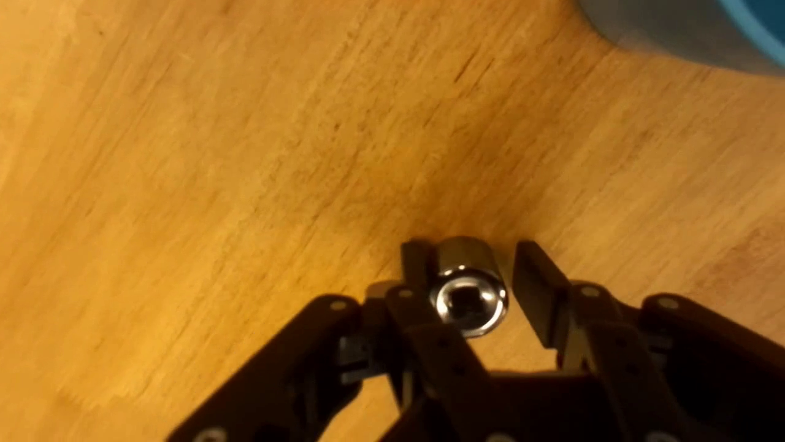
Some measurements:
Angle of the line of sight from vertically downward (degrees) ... 19°
